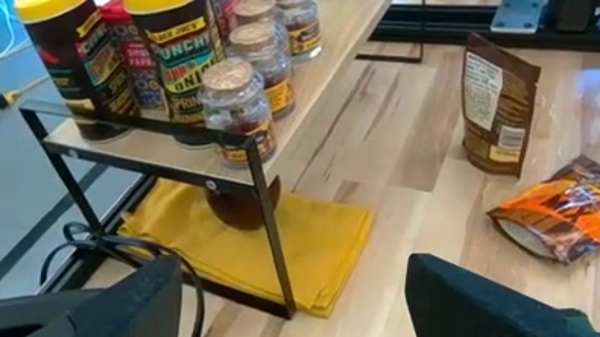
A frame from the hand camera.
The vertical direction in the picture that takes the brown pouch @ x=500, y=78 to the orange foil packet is down.
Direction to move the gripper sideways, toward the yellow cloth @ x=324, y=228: right.
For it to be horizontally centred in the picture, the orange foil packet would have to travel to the left.
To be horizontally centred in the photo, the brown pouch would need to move left.
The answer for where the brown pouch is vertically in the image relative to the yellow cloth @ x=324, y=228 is up.
